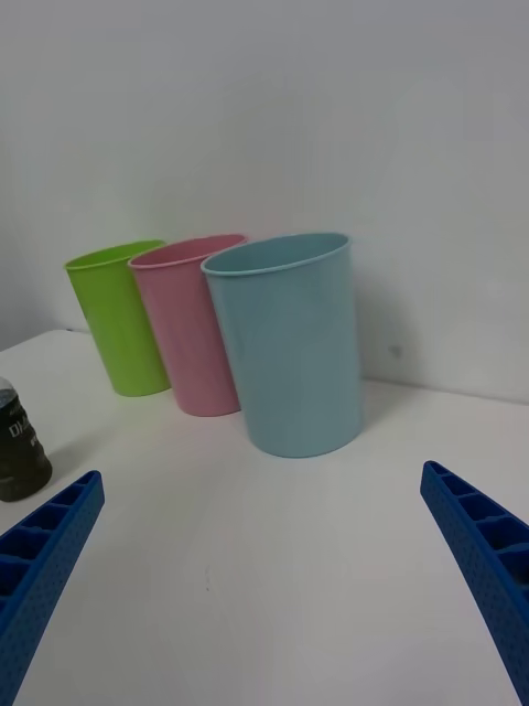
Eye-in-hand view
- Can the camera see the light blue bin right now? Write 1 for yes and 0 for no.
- 1
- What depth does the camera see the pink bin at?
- 54.0 cm
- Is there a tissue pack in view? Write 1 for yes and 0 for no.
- 0
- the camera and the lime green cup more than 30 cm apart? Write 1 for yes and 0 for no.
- 1
